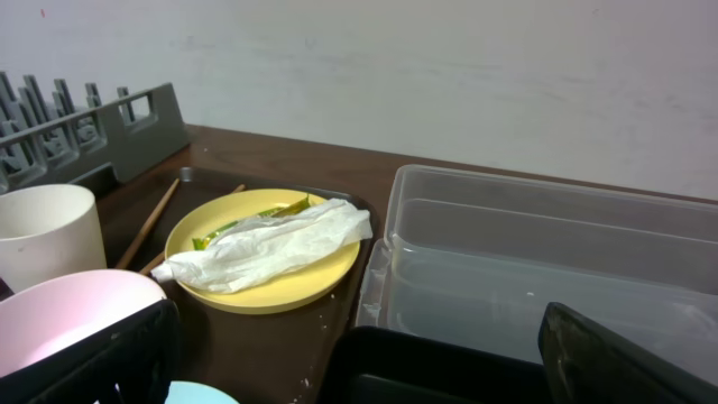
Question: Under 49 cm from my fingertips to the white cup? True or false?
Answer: True

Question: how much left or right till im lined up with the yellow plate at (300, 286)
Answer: Left: 5.1 cm

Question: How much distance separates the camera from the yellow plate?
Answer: 32.7 cm

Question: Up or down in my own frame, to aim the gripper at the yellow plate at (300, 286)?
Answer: Down

